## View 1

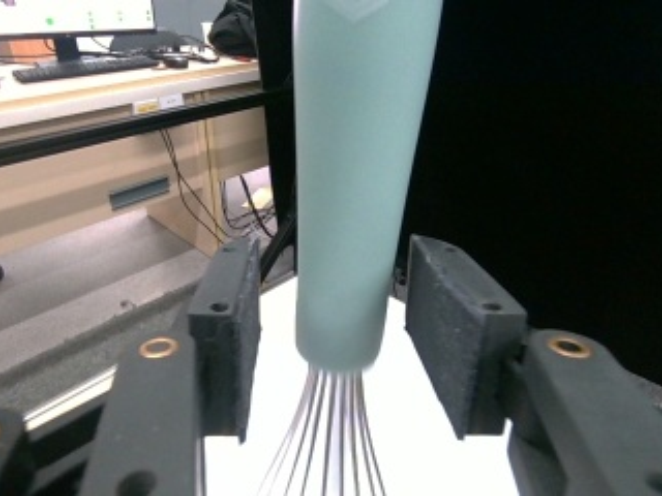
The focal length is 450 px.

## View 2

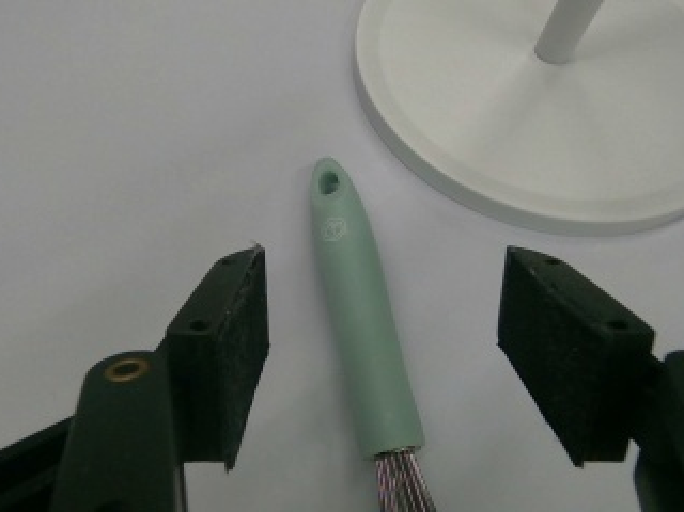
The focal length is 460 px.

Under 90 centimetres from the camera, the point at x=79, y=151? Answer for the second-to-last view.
No

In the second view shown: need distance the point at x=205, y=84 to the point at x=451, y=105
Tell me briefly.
12 centimetres or so.

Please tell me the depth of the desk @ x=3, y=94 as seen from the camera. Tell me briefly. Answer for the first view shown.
Depth: 112 centimetres.

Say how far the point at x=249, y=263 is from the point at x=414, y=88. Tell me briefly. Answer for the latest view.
Roughly 17 centimetres in a straight line.

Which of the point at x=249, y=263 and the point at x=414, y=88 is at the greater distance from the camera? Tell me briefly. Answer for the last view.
The point at x=414, y=88 is farther.

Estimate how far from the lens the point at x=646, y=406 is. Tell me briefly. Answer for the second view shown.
Estimated at 7 centimetres.

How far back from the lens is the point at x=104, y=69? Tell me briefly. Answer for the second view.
Somewhere near 24 centimetres.

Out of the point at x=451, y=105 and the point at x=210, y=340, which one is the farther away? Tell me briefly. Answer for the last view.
I'd go with the point at x=451, y=105.

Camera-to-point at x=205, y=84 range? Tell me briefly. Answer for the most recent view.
Close to 24 centimetres.

